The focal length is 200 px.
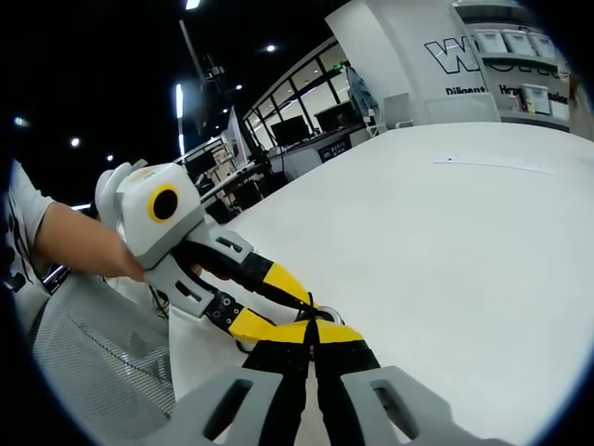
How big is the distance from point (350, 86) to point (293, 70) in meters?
2.177

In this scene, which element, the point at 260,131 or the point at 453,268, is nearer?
the point at 453,268

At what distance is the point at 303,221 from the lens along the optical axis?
0.346m

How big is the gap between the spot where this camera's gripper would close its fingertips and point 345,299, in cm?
5.0

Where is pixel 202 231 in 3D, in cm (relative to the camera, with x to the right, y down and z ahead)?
(-9.1, 0.3, 15.7)

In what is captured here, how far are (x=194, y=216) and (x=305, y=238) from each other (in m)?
0.174

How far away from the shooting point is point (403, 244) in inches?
7.46

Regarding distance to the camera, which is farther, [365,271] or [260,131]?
[260,131]

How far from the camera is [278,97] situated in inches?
160.06

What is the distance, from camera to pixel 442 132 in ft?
1.708

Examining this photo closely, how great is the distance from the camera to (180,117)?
9.178ft

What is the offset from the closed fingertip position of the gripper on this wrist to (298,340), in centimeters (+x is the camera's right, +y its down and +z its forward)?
(-0.8, -0.9, -4.4)

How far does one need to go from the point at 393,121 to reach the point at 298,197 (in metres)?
2.111

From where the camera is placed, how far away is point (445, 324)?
99mm

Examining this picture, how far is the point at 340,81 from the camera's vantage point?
9.355ft

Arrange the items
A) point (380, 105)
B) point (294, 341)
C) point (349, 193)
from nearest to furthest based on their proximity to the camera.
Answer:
point (294, 341) → point (349, 193) → point (380, 105)

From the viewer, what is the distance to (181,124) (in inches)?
122.58

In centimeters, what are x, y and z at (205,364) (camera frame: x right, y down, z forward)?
(-10.4, 14.1, 14.7)

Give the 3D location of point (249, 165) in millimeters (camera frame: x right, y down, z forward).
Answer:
(-208, -228, 677)

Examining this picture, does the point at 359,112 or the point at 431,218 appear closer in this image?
the point at 431,218

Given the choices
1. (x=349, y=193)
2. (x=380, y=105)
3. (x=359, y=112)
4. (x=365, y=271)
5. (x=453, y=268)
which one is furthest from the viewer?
(x=359, y=112)

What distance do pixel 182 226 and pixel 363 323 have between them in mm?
162

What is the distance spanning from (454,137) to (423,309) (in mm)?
594

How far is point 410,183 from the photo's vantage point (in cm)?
29.9

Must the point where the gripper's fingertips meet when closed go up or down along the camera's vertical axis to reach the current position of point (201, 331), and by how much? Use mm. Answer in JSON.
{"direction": "down", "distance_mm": 67}

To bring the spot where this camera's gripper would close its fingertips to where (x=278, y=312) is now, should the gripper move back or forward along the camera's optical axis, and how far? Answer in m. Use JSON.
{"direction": "forward", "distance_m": 0.058}

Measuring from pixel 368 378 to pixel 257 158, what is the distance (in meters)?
0.806
